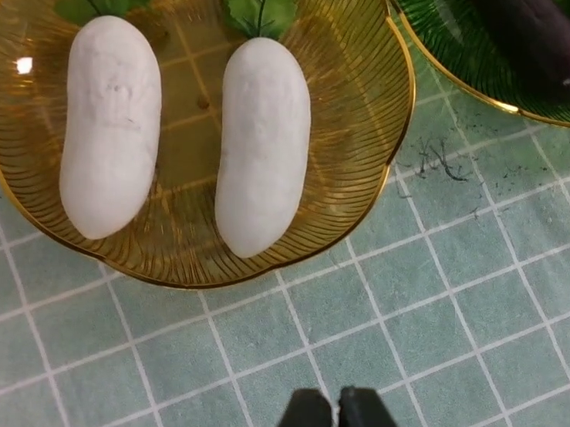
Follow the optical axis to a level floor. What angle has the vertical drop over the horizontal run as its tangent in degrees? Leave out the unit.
74
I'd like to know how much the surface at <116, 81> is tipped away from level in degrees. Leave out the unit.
11
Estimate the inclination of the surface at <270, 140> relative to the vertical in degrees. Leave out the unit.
86
